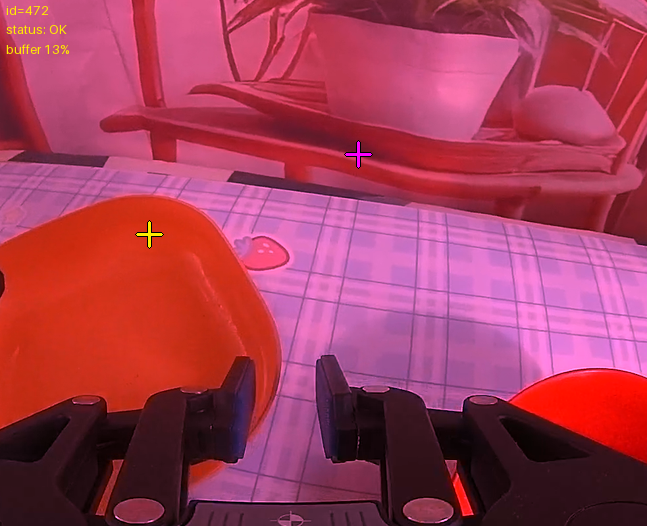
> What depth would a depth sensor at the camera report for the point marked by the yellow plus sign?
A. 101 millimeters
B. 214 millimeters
B. 214 millimeters
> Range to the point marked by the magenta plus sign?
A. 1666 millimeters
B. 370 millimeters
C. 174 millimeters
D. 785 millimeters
B. 370 millimeters
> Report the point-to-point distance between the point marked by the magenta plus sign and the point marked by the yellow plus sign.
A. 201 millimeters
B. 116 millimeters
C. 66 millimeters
A. 201 millimeters
